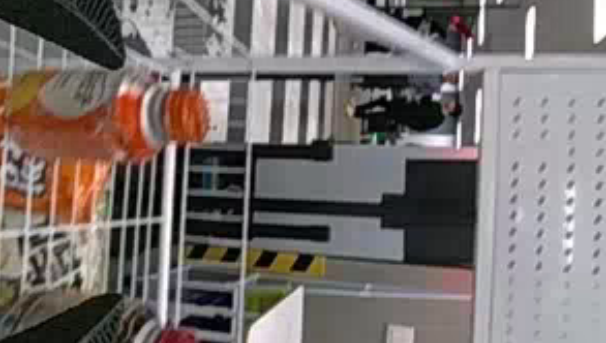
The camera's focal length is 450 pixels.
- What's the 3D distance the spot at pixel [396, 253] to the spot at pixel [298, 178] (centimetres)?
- 59.1 cm
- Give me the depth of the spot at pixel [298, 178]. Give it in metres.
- 2.237 m
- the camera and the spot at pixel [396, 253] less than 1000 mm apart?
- no
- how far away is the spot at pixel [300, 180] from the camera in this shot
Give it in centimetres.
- 223.1 cm
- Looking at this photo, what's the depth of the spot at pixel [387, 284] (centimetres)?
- 208.6 cm
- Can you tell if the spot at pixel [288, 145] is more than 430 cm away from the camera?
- no
